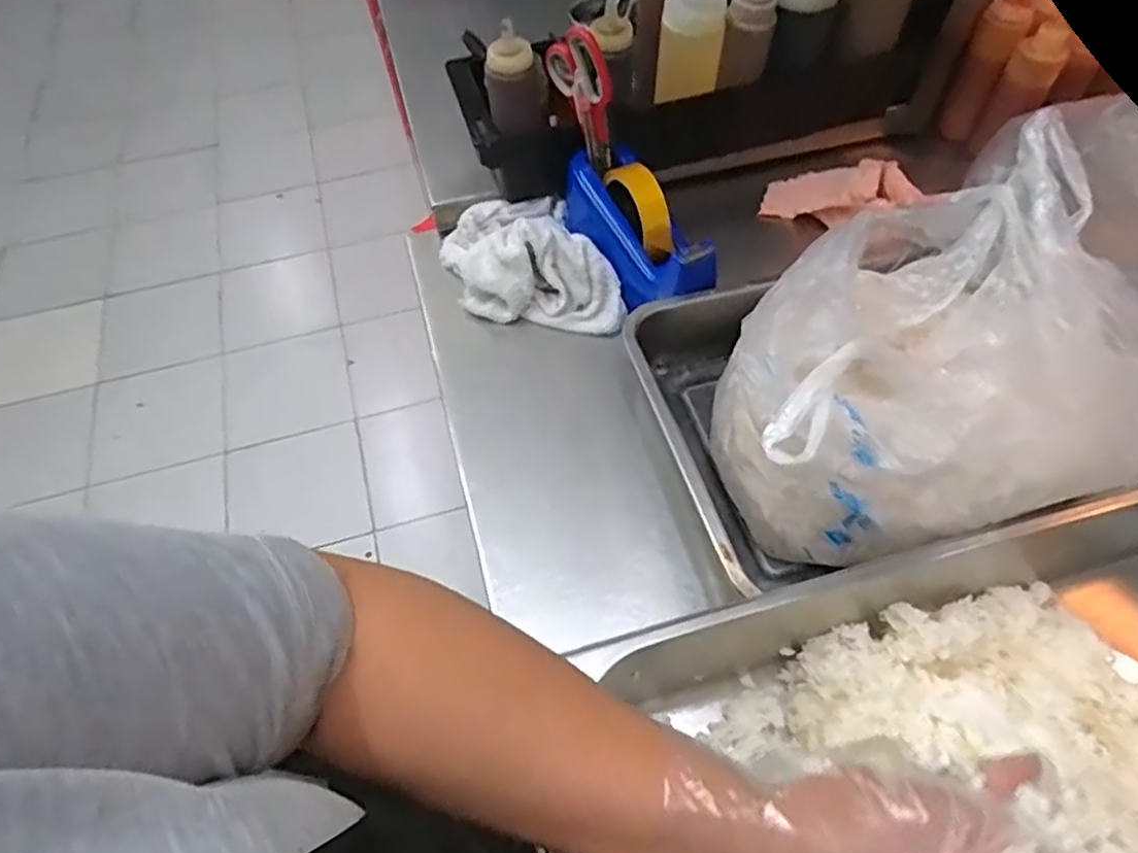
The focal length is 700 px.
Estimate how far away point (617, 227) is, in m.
0.645
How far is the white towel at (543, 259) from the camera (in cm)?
71.3
